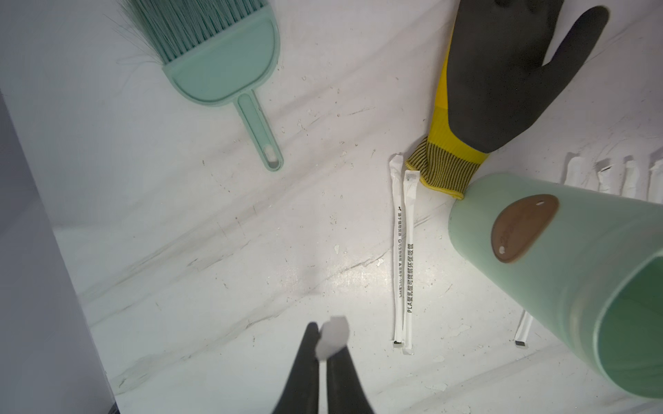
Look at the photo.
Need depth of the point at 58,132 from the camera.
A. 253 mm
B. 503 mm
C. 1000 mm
A
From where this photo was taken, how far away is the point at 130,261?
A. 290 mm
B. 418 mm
A
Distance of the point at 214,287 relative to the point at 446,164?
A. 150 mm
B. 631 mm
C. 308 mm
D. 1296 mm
C
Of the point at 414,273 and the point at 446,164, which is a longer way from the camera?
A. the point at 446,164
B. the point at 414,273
B
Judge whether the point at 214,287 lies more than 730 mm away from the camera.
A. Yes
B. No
B
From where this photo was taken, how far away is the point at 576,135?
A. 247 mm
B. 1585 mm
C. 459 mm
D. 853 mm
A
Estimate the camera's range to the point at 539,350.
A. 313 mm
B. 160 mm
A
